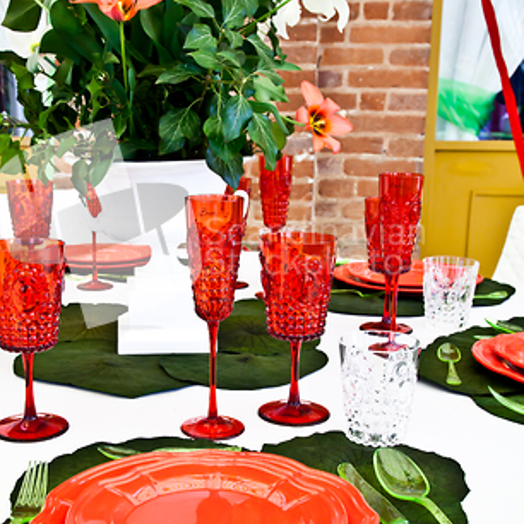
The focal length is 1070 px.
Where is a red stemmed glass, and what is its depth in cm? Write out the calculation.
Location: (214, 288)
Edge pixels: (211, 437), (214, 196)
Span in the image = √((214 - 211)² + (437 - 196)²) = 241 px
Real span ≈ 25.8 cm
Distance = focal length · real span / span in the image = 1070 · 25.8 / 241 = 114.5 cm
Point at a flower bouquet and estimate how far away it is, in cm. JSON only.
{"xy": [149, 28], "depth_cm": 134.7}
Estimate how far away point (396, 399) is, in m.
1.060
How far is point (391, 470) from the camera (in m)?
0.997
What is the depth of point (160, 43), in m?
1.377
